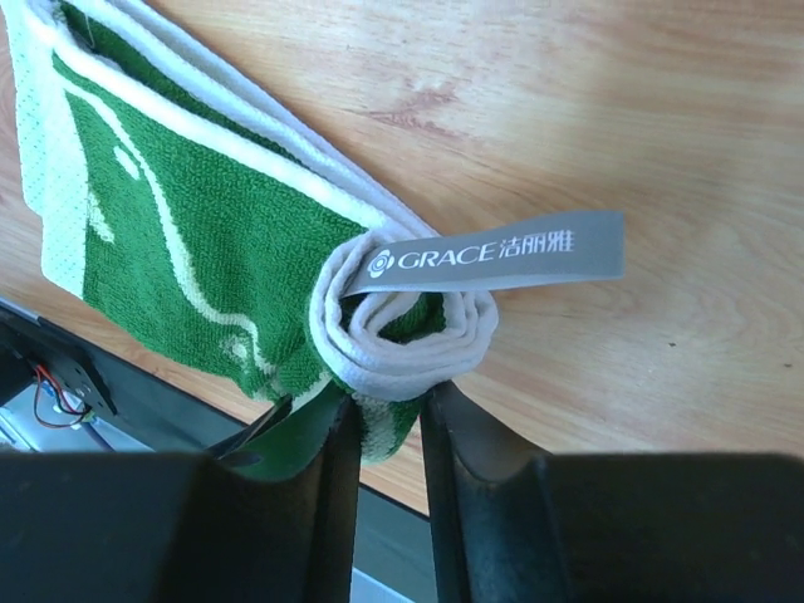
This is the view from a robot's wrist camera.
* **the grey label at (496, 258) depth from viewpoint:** 98 mm.
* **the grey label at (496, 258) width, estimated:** 12 mm.
